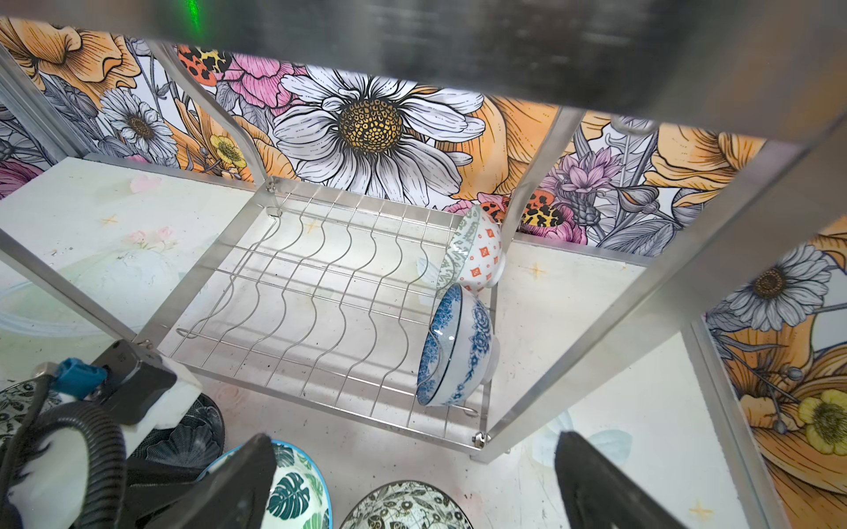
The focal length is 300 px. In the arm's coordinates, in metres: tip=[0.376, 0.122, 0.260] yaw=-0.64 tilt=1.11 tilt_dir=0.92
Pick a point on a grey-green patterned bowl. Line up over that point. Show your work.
Grey-green patterned bowl: pixel (407, 504)
Spot straight below the gripper: (403, 492)
Error right in the picture ≈ 0.003 m
Error up in the picture ≈ -0.007 m
Picture right, in the arm's axes = (cos(yaw), sin(yaw)) = (cos(-0.64), sin(-0.64)) = (0.802, -0.597)
Picture up, in the arm's axes = (-sin(yaw), cos(yaw)) = (0.597, 0.802)
Move = error right * picture right + error up * picture up = 0.003 * (0.802, -0.597) + (-0.007) * (0.597, 0.802) = (-0.002, -0.007) m
Goal = tip + move = (0.376, 0.122) + (-0.002, -0.007) = (0.374, 0.115) m
Length of the move = sqrt((-0.002)^2 + (-0.007)^2) = 0.007 m
Lined up to begin with (within 0.02 m)? 0.007 < 0.02, so yes
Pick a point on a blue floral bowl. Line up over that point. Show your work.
Blue floral bowl: pixel (460, 357)
Spot straight below the gripper: (403, 492)
Error right in the picture ≈ 0.044 m
Error up in the picture ≈ 0.083 m
Picture right, in the arm's axes = (cos(yaw), sin(yaw)) = (cos(-0.64), sin(-0.64)) = (0.802, -0.597)
Picture up, in the arm's axes = (-sin(yaw), cos(yaw)) = (0.597, 0.802)
Move = error right * picture right + error up * picture up = 0.044 * (0.802, -0.597) + 0.083 * (0.597, 0.802) = (0.085, 0.040) m
Goal = tip + move = (0.376, 0.122) + (0.085, 0.040) = (0.461, 0.162) m
Length of the move = sqrt(0.085^2 + 0.040^2) = 0.094 m
Lined up to begin with (within 0.02 m)? 0.094 >= 0.02, so no
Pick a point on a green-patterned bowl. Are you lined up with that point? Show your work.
Green-patterned bowl: pixel (298, 508)
Spot straight below the gripper: (403, 492)
Error right in the picture ≈ -0.093 m
Error up in the picture ≈ -0.008 m
Picture right, in the arm's axes = (cos(yaw), sin(yaw)) = (cos(-0.64), sin(-0.64)) = (0.802, -0.597)
Picture up, in the arm's axes = (-sin(yaw), cos(yaw)) = (0.597, 0.802)
Move = error right * picture right + error up * picture up = -0.093 * (0.802, -0.597) + (-0.008) * (0.597, 0.802) = (-0.079, 0.049) m
Goal = tip + move = (0.376, 0.122) + (-0.079, 0.049) = (0.297, 0.171) m
Length of the move = sqrt((-0.079)^2 + 0.049^2) = 0.093 m
Lined up (within 0.02 m)? 0.093 >= 0.02, so no
